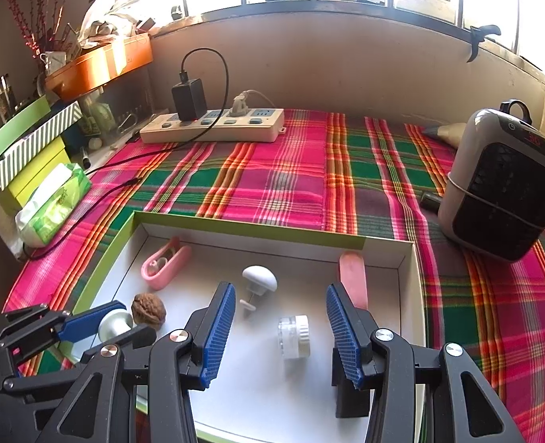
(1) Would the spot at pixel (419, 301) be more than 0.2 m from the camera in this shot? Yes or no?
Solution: no
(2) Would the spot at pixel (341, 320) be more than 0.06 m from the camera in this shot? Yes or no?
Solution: yes
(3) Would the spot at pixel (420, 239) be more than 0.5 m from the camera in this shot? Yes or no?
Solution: no
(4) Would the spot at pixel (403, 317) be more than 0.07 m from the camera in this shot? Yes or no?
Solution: yes
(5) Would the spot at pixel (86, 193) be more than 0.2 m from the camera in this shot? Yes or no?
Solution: yes
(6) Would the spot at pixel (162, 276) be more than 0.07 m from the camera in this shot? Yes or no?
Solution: yes
